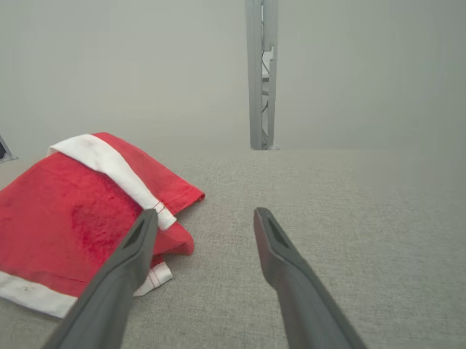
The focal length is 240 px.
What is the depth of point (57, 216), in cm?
15.8
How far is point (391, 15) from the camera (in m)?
0.48
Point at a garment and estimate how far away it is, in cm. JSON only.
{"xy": [65, 211], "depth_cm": 15.9}
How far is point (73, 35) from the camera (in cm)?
65.2
